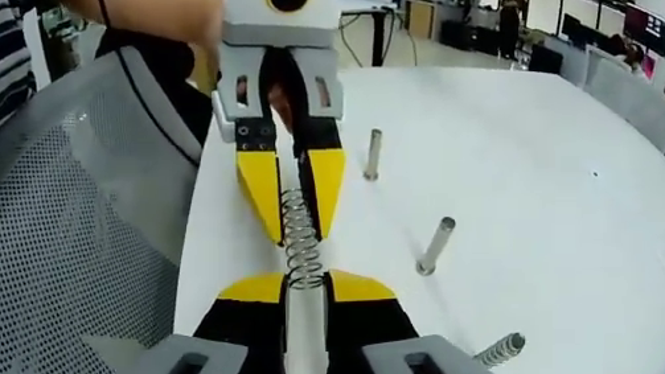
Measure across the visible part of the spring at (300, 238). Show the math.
Physical span ~ 1.6 cm
Edges: (285, 240), (316, 237)
Apparent span = sqrt((316 - 285)**2 + (240 - 237)**2) = 31 px
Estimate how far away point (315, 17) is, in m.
0.16
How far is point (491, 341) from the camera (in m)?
0.13
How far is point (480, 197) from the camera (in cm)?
26.1
